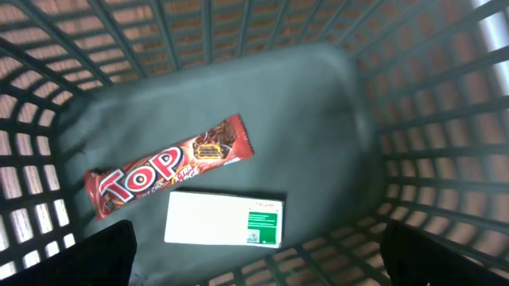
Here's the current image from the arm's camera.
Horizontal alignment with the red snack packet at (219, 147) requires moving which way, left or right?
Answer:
left
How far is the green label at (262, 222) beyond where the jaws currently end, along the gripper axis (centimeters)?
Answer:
14.6 cm
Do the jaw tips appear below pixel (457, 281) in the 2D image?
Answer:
no
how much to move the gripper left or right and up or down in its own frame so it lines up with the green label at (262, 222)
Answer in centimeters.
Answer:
right 0.7 cm / down 13.0 cm
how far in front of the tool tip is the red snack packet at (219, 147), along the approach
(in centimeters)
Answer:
18.8 cm
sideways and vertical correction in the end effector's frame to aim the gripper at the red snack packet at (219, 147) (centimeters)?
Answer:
left 4.1 cm / down 6.0 cm
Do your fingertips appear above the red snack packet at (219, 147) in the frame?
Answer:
no
